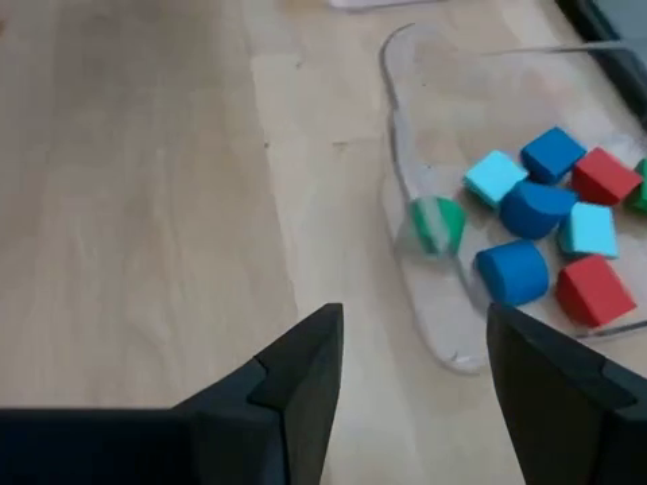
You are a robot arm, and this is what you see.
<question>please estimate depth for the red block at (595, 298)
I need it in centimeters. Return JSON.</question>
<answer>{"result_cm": 25.0}</answer>
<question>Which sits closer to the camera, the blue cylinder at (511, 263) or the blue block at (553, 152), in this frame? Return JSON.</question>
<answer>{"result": "blue cylinder"}</answer>
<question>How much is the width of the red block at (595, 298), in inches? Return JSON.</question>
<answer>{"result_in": 1.4}</answer>
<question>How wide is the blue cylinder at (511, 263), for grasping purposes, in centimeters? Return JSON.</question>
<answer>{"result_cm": 3.7}</answer>
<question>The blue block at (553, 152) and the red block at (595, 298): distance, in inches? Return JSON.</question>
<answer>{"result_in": 4.2}</answer>
